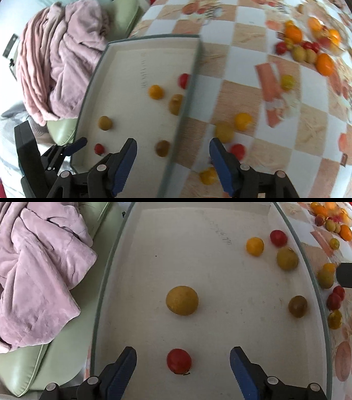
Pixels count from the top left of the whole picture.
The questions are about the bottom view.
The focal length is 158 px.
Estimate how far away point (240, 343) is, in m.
0.133
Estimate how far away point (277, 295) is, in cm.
14.8
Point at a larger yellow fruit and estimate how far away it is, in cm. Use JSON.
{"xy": [182, 301], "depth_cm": 12.6}
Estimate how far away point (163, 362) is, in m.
0.131
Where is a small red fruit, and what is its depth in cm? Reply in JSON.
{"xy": [179, 361], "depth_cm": 11.6}
